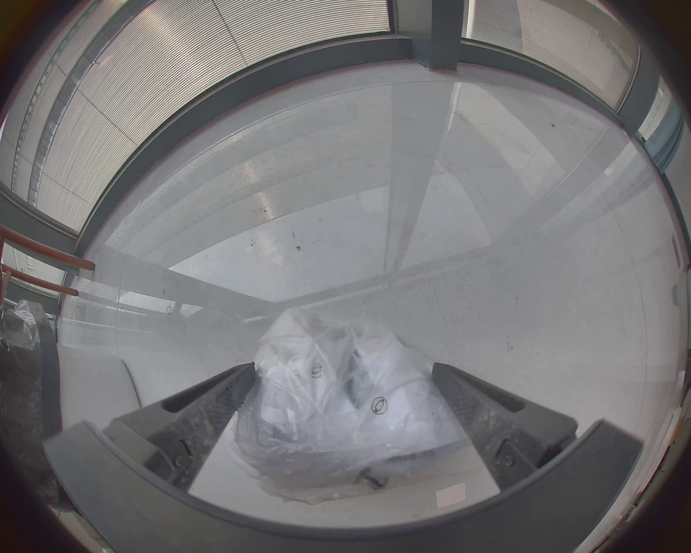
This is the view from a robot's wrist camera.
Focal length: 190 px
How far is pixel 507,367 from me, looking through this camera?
8.7 centimeters, roughly.
